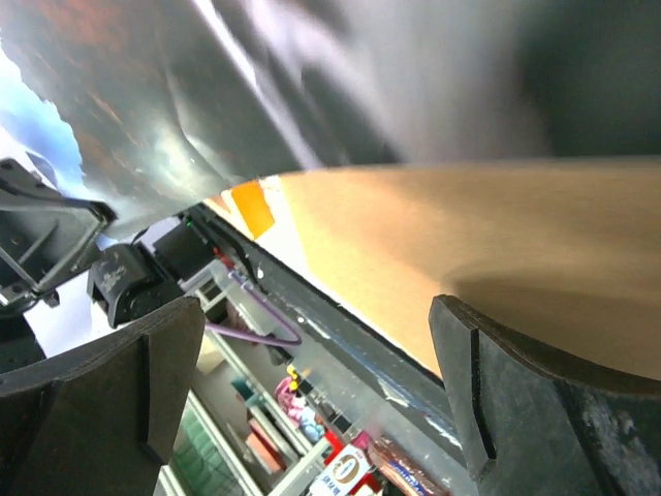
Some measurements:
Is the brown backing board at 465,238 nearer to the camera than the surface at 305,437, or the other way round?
brown backing board at 465,238
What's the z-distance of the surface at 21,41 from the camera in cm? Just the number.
22.0
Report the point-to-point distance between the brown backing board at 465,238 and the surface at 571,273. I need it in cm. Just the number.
3.2
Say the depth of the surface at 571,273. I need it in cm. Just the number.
10.2
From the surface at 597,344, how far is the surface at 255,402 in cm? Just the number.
223.7
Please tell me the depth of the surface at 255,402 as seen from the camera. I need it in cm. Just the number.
215.1
